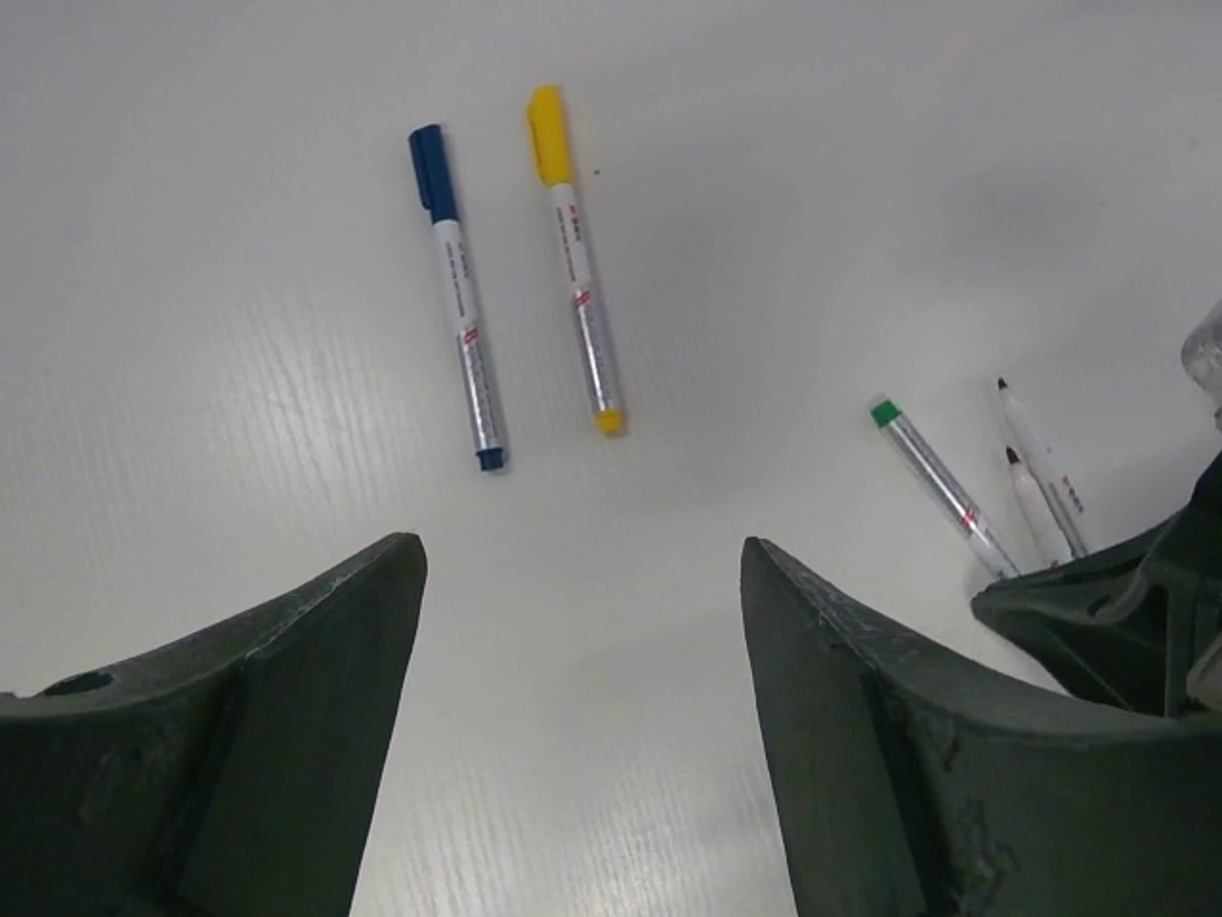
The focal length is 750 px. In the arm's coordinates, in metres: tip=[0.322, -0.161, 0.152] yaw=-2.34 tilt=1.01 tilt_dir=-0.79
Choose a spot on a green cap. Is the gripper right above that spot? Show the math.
Green cap: at (884, 411)
Where the gripper would land: (610, 563)
Offset right in the picture ≈ 0.107 m
Offset up in the picture ≈ 0.058 m
Picture right, in the arm's axes = (cos(yaw), sin(yaw)) = (cos(-2.34), sin(-2.34)) = (-0.696, -0.718)
Picture up, in the arm's axes = (-sin(yaw), cos(yaw)) = (0.718, -0.696)
Move = offset right * picture right + offset up * picture up = 0.107 * (-0.696, -0.718) + 0.058 * (0.718, -0.696) = (-0.033, -0.117) m
Goal = tip + move = (0.322, -0.161) + (-0.033, -0.117) = (0.289, -0.278) m
Length of the move = sqrt((-0.033)^2 + (-0.117)^2) = 0.122 m
Lined up (within 0.02 m)? 0.122 >= 0.02, so no
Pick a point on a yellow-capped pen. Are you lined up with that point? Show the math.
Yellow-capped pen: at (545, 113)
Where the gripper would land: (610, 563)
Offset right in the picture ≈ -0.025 m
Offset up in the picture ≈ 0.176 m
Picture right, in the arm's axes = (cos(yaw), sin(yaw)) = (cos(-2.34), sin(-2.34)) = (-0.696, -0.718)
Picture up, in the arm's axes = (-sin(yaw), cos(yaw)) = (0.718, -0.696)
Move = offset right * picture right + offset up * picture up = -0.025 * (-0.696, -0.718) + 0.176 * (0.718, -0.696) = (0.144, -0.105) m
Goal = tip + move = (0.322, -0.161) + (0.144, -0.105) = (0.466, -0.266) m
Length of the move = sqrt(0.144^2 + (-0.105)^2) = 0.178 m
Lined up (within 0.02 m)? 0.178 >= 0.02, so no
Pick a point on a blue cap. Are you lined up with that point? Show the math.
Blue cap: at (426, 142)
Where the gripper would land: (610, 563)
Offset right in the picture ≈ -0.072 m
Offset up in the picture ≈ 0.164 m
Picture right, in the arm's axes = (cos(yaw), sin(yaw)) = (cos(-2.34), sin(-2.34)) = (-0.696, -0.718)
Picture up, in the arm's axes = (-sin(yaw), cos(yaw)) = (0.718, -0.696)
Move = offset right * picture right + offset up * picture up = -0.072 * (-0.696, -0.718) + 0.164 * (0.718, -0.696) = (0.168, -0.062) m
Goal = tip + move = (0.322, -0.161) + (0.168, -0.062) = (0.490, -0.223) m
Length of the move = sqrt(0.168^2 + (-0.062)^2) = 0.179 m
Lined up (within 0.02 m)? 0.179 >= 0.02, so no
